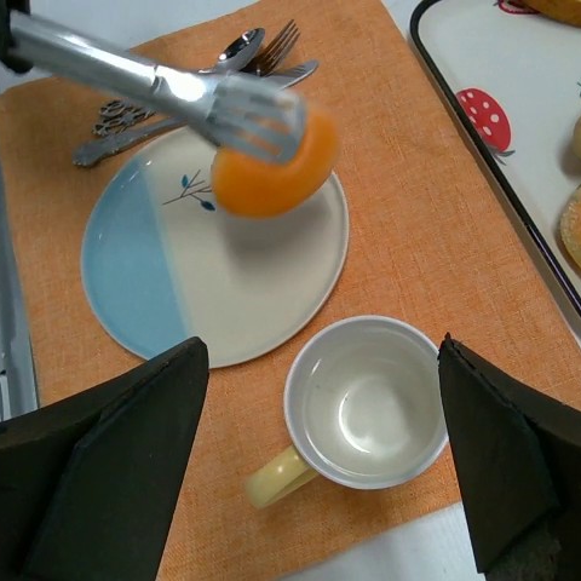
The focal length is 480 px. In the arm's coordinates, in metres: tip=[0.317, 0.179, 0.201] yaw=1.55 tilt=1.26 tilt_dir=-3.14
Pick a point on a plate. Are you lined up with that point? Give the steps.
Plate: at (177, 269)
Spot straight below the gripper: (353, 418)
Error right in the image ≈ -0.134 m
Error up in the image ≈ 0.110 m
Image right, in the arm's axes = (cos(yaw), sin(yaw)) = (cos(1.55), sin(1.55)) = (0.021, 1.000)
Image up, in the arm's axes = (-sin(yaw), cos(yaw)) = (-1.000, 0.021)
Move = error right × image right + error up × image up = -0.134 × (0.021, 1.000) + 0.110 × (-1.000, 0.021) = (-0.113, -0.132) m
Target = tip + move = (0.317, 0.179) + (-0.113, -0.132) = (0.204, 0.047) m
Length of the move = √((-0.113)² + (-0.132)²) = 0.174 m
Lined up (within 0.02 m)? 0.174 ≥ 0.02, so no
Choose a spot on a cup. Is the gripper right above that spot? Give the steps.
Cup: at (362, 402)
Spot straight below the gripper: (353, 418)
Error right in the image ≈ 0.006 m
Error up in the image ≈ 0.010 m
Image right, in the arm's axes = (cos(yaw), sin(yaw)) = (cos(1.55), sin(1.55)) = (0.021, 1.000)
Image up, in the arm's axes = (-sin(yaw), cos(yaw)) = (-1.000, 0.021)
Move = error right × image right + error up × image up = 0.006 × (0.021, 1.000) + 0.010 × (-1.000, 0.021) = (-0.010, 0.006) m
Target = tip + move = (0.317, 0.179) + (-0.010, 0.006) = (0.307, 0.185) m
Length of the move = √((-0.010)² + 0.006²) = 0.012 m
Lined up (within 0.02 m)? 0.012 < 0.02, so yes
